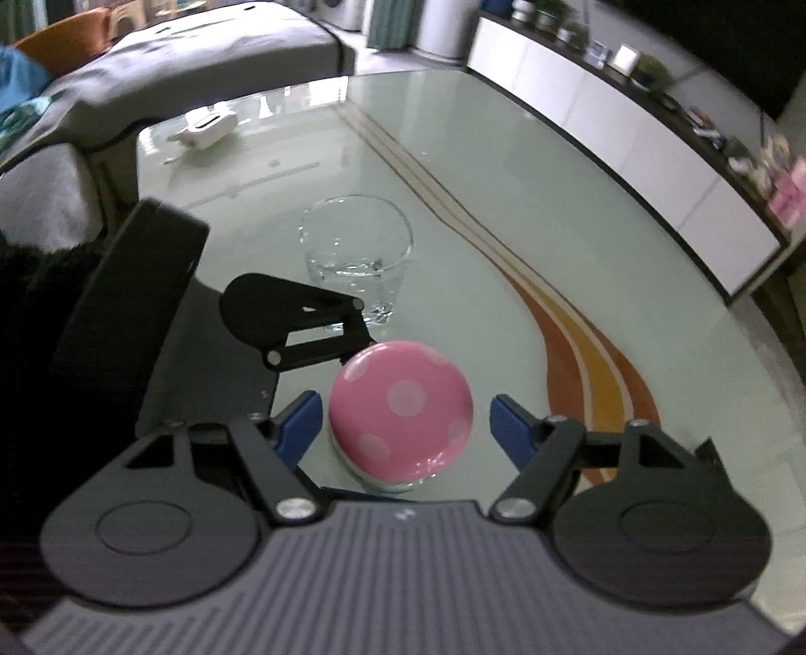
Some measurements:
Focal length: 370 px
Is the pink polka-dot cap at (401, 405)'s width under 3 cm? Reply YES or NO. NO
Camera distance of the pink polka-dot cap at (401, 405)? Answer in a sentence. The depth is 14.9 cm.
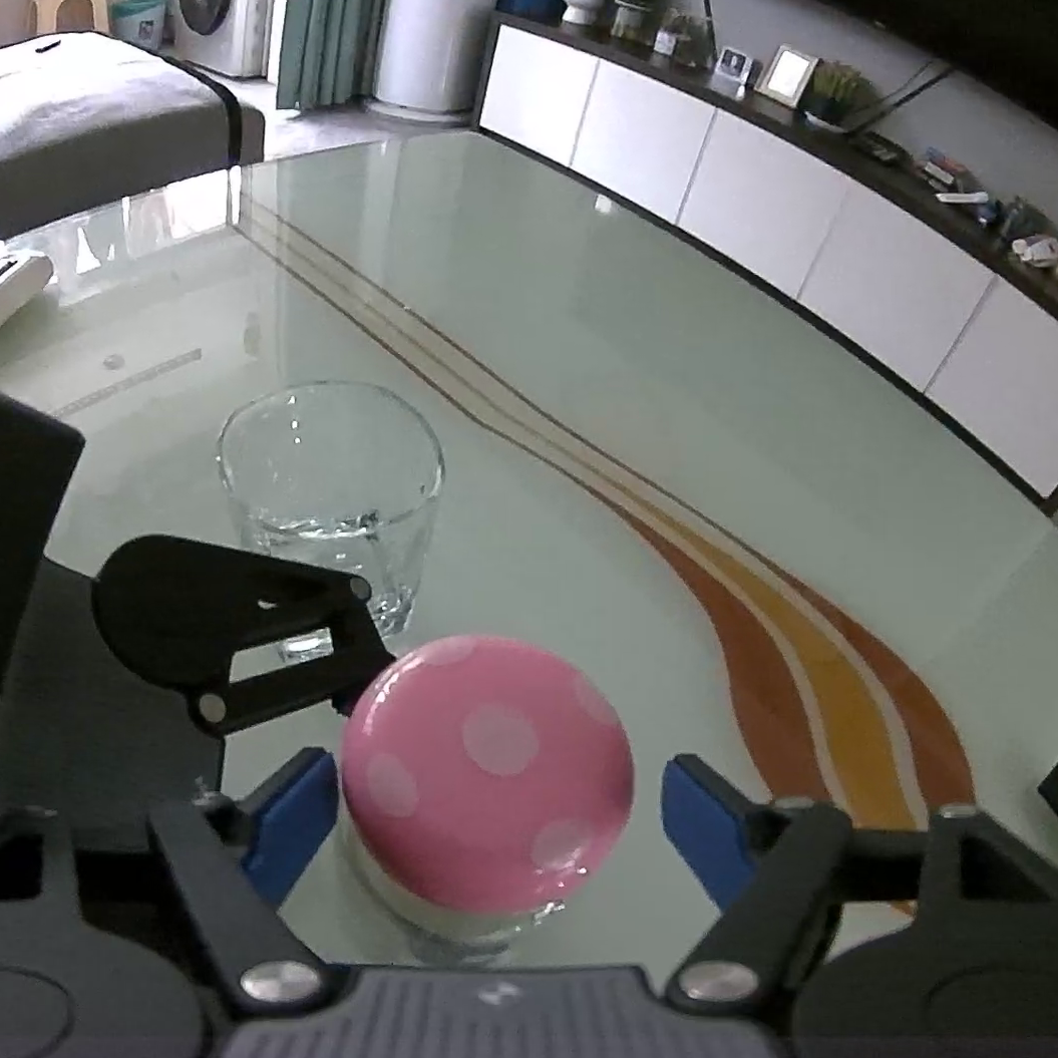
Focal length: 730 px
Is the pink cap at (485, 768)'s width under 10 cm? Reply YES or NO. YES
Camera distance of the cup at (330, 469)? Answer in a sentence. The depth is 30.0 cm.
